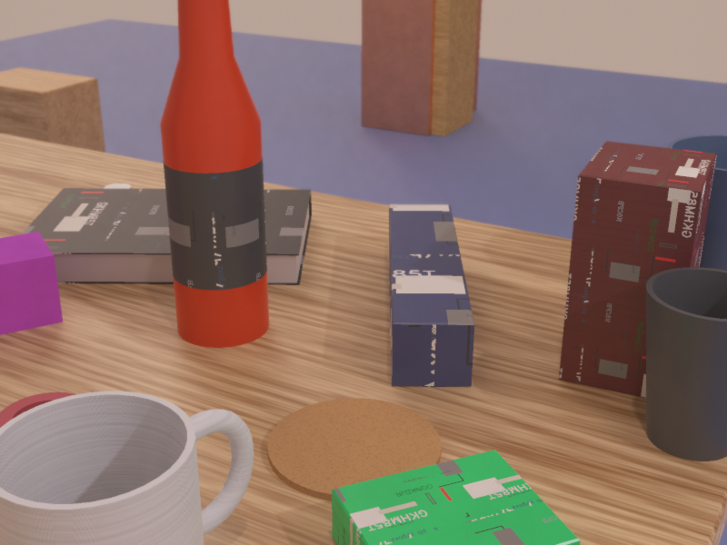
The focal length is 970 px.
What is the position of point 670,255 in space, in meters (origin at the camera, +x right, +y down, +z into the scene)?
(0.164, -0.009, 0.517)

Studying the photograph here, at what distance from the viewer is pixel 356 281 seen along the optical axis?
0.70m

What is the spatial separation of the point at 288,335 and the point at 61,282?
188 mm

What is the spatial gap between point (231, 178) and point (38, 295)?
0.16m

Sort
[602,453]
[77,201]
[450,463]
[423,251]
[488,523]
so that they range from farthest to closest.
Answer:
[77,201], [423,251], [602,453], [450,463], [488,523]

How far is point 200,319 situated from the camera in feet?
1.98

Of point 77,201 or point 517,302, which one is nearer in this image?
point 517,302

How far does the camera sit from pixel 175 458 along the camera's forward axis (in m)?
0.40

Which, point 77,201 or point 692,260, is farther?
point 77,201

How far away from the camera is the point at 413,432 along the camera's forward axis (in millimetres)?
514

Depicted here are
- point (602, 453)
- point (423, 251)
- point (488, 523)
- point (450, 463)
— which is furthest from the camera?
point (423, 251)

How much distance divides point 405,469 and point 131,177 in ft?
1.77

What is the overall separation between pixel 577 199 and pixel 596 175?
0.054 ft

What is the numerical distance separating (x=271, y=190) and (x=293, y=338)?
0.23 metres

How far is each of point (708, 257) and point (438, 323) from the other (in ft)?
0.63

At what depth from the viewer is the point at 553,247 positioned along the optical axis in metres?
0.77

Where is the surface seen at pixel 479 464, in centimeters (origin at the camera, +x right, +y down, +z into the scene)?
(5.4, 8.9, 44.7)

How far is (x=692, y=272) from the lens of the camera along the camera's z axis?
1.678 feet

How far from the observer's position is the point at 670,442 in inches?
19.67

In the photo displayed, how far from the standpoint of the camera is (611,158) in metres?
0.55

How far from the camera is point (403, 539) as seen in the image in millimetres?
399

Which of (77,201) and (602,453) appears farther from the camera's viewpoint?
(77,201)

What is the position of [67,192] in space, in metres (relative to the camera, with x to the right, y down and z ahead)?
(-0.248, -0.068, 0.812)
